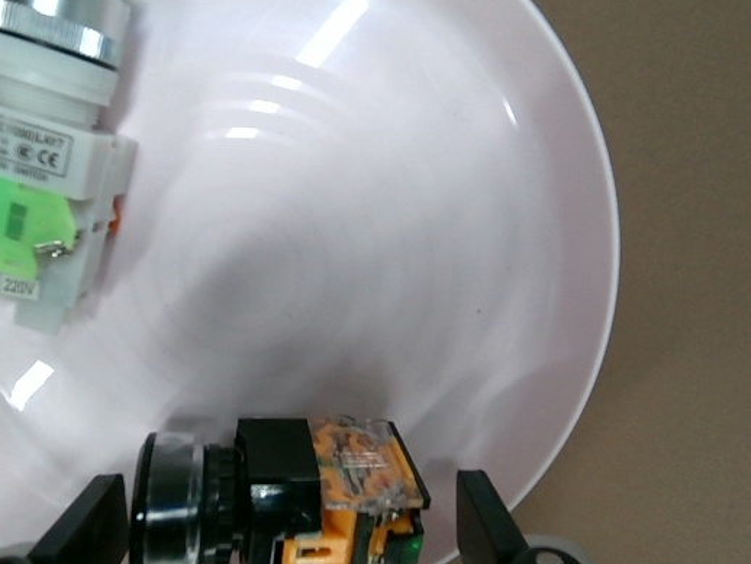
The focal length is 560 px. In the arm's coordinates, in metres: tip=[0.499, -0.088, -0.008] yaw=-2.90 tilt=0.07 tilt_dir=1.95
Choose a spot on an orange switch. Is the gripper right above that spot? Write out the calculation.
Orange switch: at (283, 515)
Spot straight below the gripper: (291, 481)
Gap right in the picture ~ 0.000 m
Gap up in the picture ~ 0.012 m, ignoring height (the point only appears below the landing spot because of the viewpoint)
Picture right, in the arm's axes = (cos(yaw), sin(yaw)) = (cos(-2.90), sin(-2.90)) = (-0.971, -0.239)
Picture up, in the arm's axes = (-sin(yaw), cos(yaw)) = (0.239, -0.971)
Move = gap right * picture right + gap up * picture up = 0.000 * (-0.971, -0.239) + 0.012 * (0.239, -0.971) = (0.003, -0.012) m
Target = tip + move = (0.499, -0.088) + (0.003, -0.012) = (0.502, -0.100) m
Distance to move = sqrt(0.003**2 + (-0.012)**2) = 0.012 m
Lined up (within 0.02 m)? 0.012 < 0.02, so yes
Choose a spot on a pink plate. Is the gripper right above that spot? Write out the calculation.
Pink plate: at (339, 218)
Spot straight below the gripper: (291, 481)
Gap right in the picture ~ 0.015 m
Gap up in the picture ~ 0.077 m
Picture right, in the arm's axes = (cos(yaw), sin(yaw)) = (cos(-2.90), sin(-2.90)) = (-0.971, -0.239)
Picture up, in the arm's axes = (-sin(yaw), cos(yaw)) = (0.239, -0.971)
Move = gap right * picture right + gap up * picture up = 0.015 * (-0.971, -0.239) + 0.077 * (0.239, -0.971) = (0.004, -0.078) m
Target = tip + move = (0.499, -0.088) + (0.004, -0.078) = (0.503, -0.166) m
Distance to move = sqrt(0.004**2 + (-0.078)**2) = 0.078 m
Lined up (within 0.02 m)? 0.078 >= 0.02, so no
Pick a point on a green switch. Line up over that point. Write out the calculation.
Green switch: at (22, 145)
Spot straight below the gripper: (291, 481)
Gap right in the picture ~ -0.055 m
Gap up in the picture ~ 0.095 m
Picture right, in the arm's axes = (cos(yaw), sin(yaw)) = (cos(-2.90), sin(-2.90)) = (-0.971, -0.239)
Picture up, in the arm's axes = (-sin(yaw), cos(yaw)) = (0.239, -0.971)
Move = gap right * picture right + gap up * picture up = -0.055 * (-0.971, -0.239) + 0.095 * (0.239, -0.971) = (0.076, -0.079) m
Target = tip + move = (0.499, -0.088) + (0.076, -0.079) = (0.575, -0.167) m
Distance to move = sqrt(0.076**2 + (-0.079)**2) = 0.110 m
Lined up already (within 0.02 m)? 0.110 >= 0.02, so no
